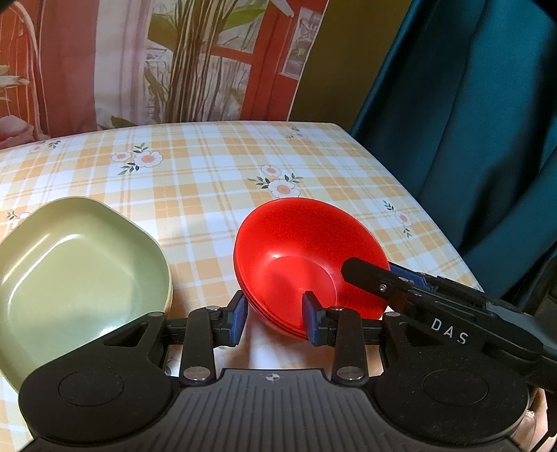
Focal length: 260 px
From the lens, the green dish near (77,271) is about 6.8 in away.
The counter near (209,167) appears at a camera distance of 12.5 in.
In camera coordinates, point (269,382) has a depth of 2.3 in.
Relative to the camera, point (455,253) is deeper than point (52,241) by 6.6 in.
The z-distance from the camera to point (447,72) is 11.9 in.
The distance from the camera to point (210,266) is 8.9 in.
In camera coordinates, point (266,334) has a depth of 7.6 in.
